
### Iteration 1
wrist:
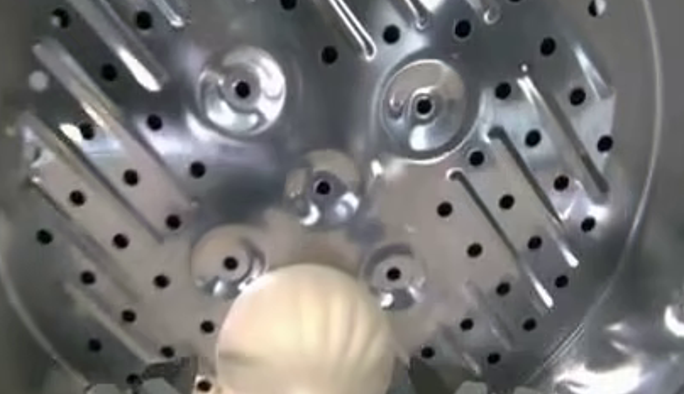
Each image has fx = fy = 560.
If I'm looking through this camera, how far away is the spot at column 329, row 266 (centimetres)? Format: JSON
{"result_cm": 24.3}

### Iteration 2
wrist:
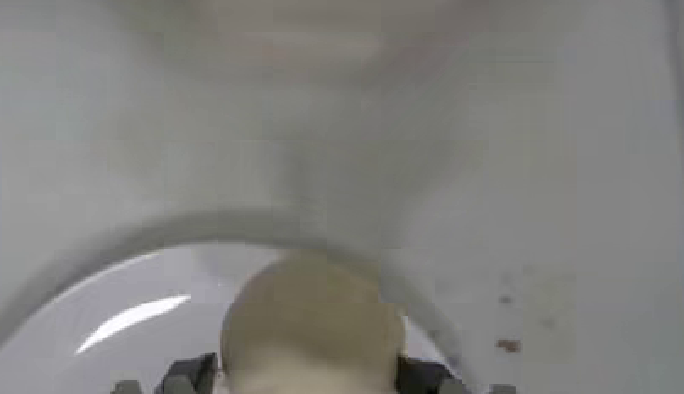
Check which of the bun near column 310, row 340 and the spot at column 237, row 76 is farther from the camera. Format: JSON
{"result": "spot at column 237, row 76"}

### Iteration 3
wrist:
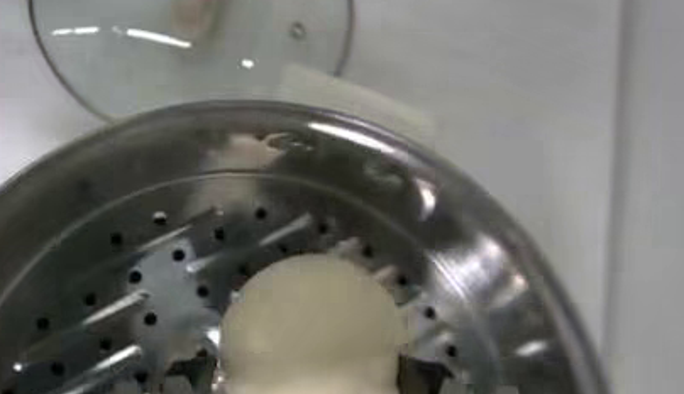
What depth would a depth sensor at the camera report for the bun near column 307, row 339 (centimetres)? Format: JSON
{"result_cm": 22.7}
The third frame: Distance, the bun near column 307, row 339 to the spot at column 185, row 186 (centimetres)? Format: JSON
{"result_cm": 11.6}
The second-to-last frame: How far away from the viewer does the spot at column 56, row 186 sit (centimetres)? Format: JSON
{"result_cm": 34.2}
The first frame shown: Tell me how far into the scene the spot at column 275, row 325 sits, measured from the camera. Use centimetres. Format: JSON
{"result_cm": 22.2}
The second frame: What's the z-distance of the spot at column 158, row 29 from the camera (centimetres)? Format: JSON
{"result_cm": 38.0}
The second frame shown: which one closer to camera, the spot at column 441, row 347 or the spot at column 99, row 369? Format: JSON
{"result": "spot at column 99, row 369"}
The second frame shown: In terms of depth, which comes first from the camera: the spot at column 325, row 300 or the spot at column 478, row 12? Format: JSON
{"result": "spot at column 325, row 300"}
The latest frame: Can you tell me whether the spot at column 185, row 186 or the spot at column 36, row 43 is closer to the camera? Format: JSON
{"result": "spot at column 185, row 186"}
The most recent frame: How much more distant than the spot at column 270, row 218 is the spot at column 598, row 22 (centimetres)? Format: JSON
{"result_cm": 30.5}
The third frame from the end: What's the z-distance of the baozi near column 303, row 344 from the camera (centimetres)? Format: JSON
{"result_cm": 22.7}
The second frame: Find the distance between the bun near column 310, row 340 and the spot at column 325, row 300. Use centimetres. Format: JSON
{"result_cm": 1.9}
